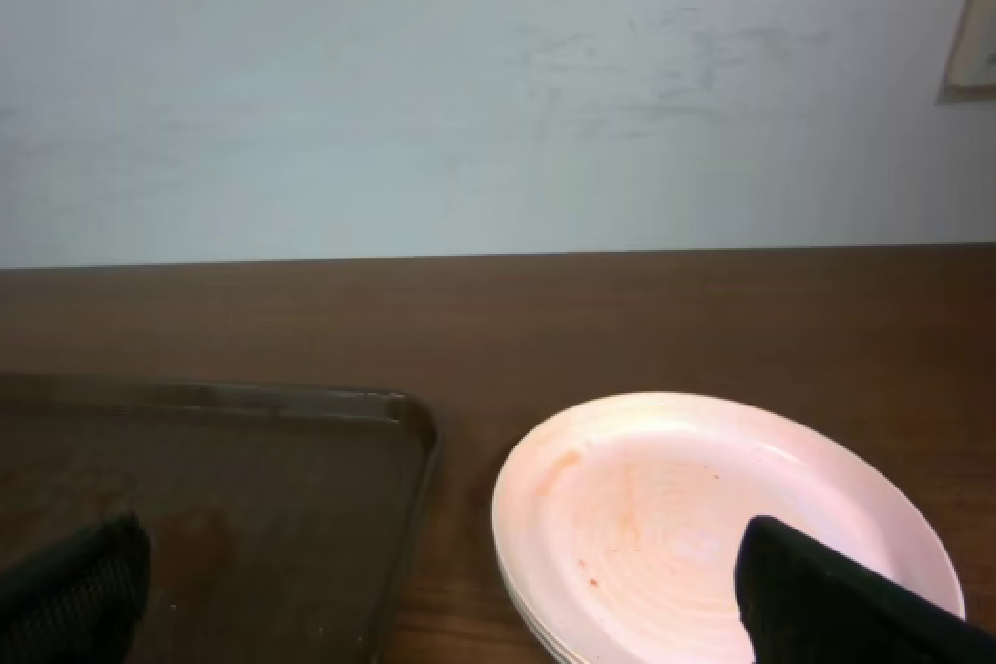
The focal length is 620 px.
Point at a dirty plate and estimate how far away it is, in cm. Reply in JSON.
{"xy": [638, 481], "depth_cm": 31.9}
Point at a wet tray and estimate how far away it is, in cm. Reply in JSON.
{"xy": [268, 476], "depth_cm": 36.4}
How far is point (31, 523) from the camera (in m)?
0.34
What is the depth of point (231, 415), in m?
0.42
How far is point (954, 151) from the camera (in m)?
0.53
